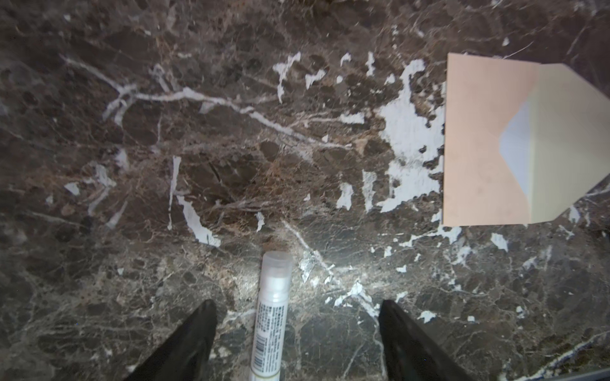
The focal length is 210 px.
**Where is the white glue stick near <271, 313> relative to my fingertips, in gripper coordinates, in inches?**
Shift 0.7 in to the left, 2.6 in down and 1.8 in forward.

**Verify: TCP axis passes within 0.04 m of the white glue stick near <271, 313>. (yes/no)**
no

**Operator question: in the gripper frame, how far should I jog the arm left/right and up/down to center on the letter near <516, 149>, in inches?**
In the gripper's own frame, pointing the fingers straight at the letter near <516, 149> calls for a shift of 9.3 in to the right and 0.9 in up.

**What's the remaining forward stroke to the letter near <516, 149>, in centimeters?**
Estimated 15.6 cm.

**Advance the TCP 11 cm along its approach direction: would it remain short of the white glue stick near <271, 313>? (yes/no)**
no

